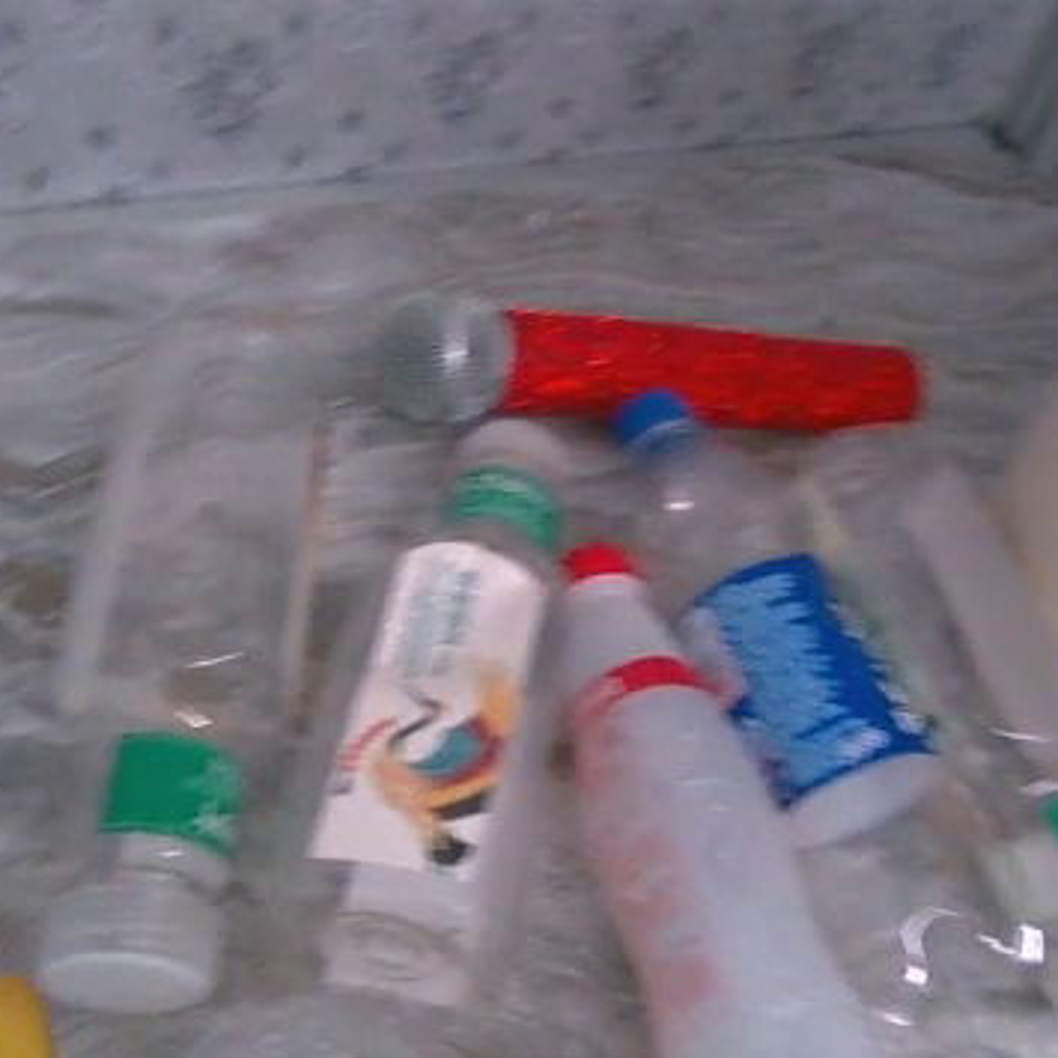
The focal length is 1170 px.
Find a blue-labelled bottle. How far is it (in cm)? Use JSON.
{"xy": [835, 737], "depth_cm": 33.8}
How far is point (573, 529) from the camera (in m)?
0.439
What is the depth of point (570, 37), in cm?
57.9
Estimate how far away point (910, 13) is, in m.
0.688
